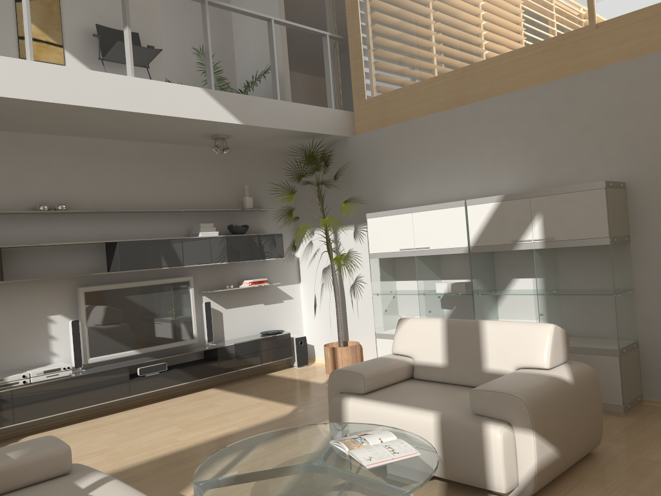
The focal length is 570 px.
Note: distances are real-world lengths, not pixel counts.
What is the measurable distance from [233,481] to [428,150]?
4094mm

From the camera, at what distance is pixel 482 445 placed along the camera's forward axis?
302cm

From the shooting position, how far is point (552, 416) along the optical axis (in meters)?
3.10

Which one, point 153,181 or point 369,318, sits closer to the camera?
point 153,181

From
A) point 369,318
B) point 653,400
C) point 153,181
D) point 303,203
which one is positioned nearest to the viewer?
point 653,400

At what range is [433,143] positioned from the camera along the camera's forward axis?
5820 millimetres

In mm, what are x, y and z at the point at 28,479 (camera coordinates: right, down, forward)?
(-1387, 1062, 2626)

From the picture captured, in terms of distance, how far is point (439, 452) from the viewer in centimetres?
320

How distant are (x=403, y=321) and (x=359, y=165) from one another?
2706 mm

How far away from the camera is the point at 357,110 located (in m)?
6.68

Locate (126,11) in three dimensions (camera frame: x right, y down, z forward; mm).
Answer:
(-1742, -2018, 4895)

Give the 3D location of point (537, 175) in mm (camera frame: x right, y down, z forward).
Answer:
(1823, -640, 5045)

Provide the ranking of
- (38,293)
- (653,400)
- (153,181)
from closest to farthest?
(653,400)
(38,293)
(153,181)

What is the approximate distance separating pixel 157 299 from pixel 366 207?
8.17 ft

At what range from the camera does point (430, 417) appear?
10.8 ft

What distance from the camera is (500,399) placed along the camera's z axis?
121 inches

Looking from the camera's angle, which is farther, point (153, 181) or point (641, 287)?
point (153, 181)

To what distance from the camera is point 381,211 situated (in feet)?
20.9

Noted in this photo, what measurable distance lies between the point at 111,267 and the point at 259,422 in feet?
7.06

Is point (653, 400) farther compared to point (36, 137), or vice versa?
point (36, 137)

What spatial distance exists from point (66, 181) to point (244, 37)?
12.3 ft

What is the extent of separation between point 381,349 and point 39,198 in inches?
143

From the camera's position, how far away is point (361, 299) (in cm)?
667
